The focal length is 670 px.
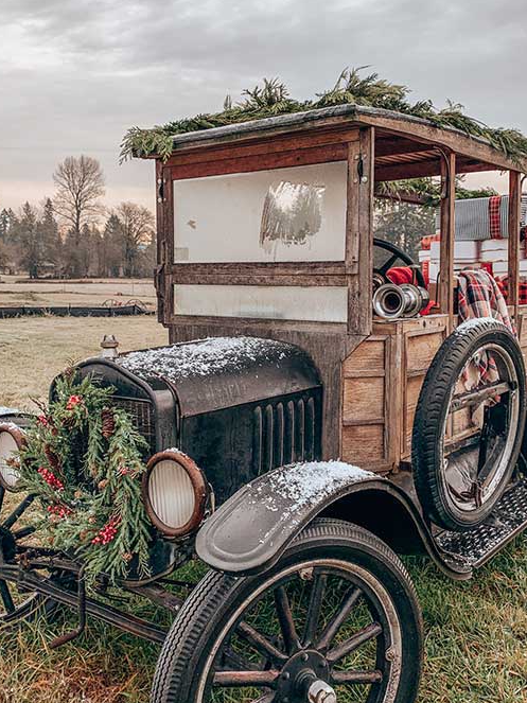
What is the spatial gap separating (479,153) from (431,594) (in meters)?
2.18

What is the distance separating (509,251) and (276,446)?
217 cm

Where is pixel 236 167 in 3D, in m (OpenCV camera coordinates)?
(-0.13, -0.87, 3.16)

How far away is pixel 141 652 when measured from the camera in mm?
2785

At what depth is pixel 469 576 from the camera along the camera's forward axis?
2.79m

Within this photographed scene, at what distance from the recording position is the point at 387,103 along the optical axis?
9.00 feet

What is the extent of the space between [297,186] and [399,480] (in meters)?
1.38

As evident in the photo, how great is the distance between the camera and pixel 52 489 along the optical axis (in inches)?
97.6

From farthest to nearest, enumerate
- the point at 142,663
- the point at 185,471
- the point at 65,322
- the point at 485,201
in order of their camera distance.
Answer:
the point at 65,322, the point at 485,201, the point at 142,663, the point at 185,471

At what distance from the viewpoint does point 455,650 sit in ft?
9.16

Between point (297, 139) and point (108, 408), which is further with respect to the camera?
point (297, 139)

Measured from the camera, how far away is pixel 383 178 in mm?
4031

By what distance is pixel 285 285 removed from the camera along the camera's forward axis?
3.01 m

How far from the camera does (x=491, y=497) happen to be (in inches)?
124

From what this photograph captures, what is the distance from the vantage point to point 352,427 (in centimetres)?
285

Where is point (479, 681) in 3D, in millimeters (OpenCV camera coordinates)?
(835, 1272, 2621)

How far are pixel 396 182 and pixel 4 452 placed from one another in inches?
122

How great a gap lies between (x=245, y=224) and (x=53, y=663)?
206cm

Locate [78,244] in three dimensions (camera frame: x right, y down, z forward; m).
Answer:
(-5.33, -3.10, 19.36)

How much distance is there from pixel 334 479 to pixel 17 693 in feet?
4.82

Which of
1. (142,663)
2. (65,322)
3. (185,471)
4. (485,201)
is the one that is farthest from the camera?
(65,322)

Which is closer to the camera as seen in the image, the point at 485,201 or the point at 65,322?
the point at 485,201

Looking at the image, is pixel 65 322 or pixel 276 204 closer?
pixel 276 204
